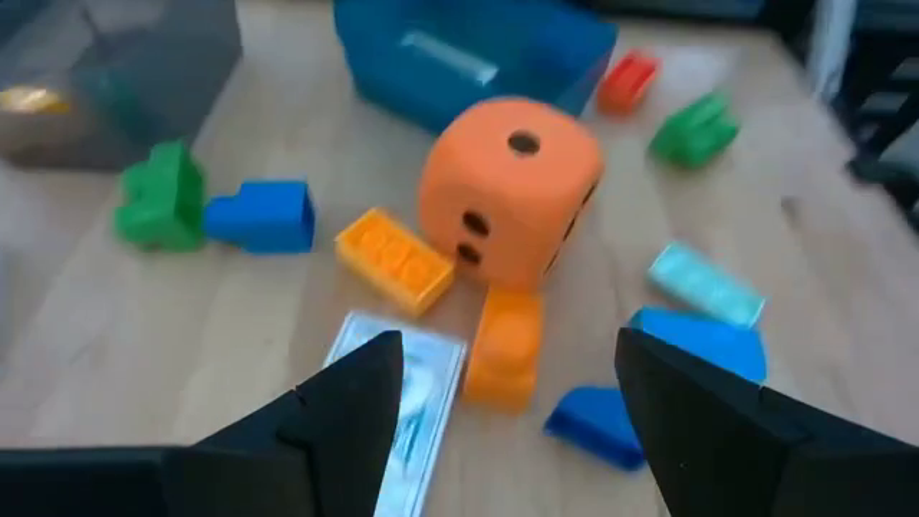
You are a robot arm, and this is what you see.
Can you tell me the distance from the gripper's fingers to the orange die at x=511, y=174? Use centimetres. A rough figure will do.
13 cm

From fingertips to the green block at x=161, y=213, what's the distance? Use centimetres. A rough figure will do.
24 cm

